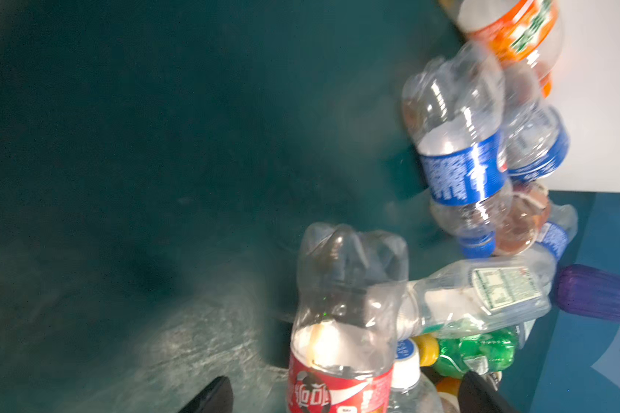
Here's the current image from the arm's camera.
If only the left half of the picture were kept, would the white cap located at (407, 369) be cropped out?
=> yes
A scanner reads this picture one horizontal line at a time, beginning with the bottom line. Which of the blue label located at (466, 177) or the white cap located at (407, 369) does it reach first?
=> the white cap
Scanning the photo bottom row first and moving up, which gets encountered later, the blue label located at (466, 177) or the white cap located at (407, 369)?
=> the blue label
